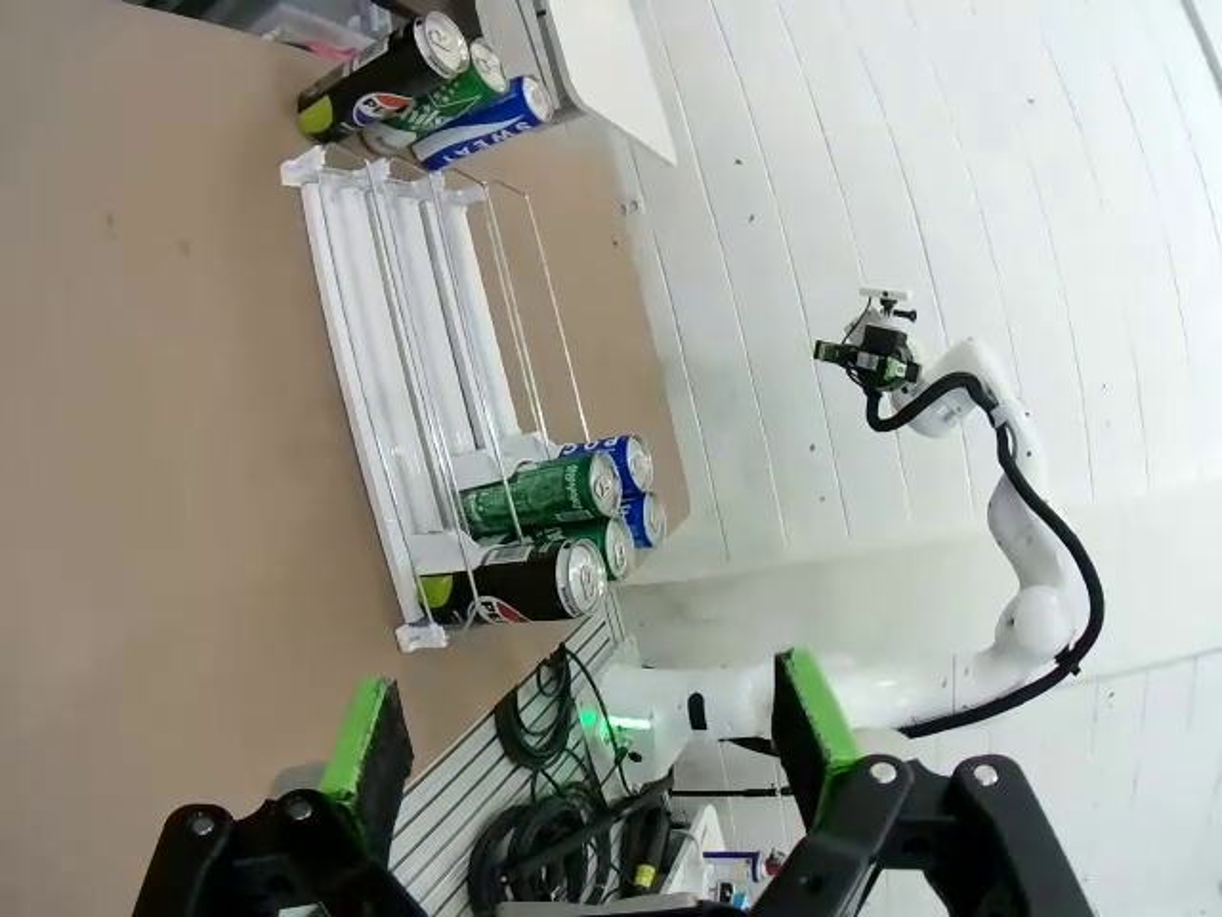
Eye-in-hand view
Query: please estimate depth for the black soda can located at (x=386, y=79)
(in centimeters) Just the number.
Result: 42.7
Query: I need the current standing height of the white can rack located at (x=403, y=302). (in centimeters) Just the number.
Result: 5.0
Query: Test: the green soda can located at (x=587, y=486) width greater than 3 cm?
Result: yes
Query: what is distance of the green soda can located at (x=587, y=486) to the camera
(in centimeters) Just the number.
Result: 51.2
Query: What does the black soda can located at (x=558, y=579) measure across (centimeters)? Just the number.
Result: 5.2
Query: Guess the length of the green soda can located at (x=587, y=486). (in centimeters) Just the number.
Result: 13.0
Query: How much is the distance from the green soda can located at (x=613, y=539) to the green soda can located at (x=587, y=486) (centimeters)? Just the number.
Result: 4.9
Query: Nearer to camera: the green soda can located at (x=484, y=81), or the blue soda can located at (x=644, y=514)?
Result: green soda can
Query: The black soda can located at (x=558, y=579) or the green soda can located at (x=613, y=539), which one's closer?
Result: black soda can
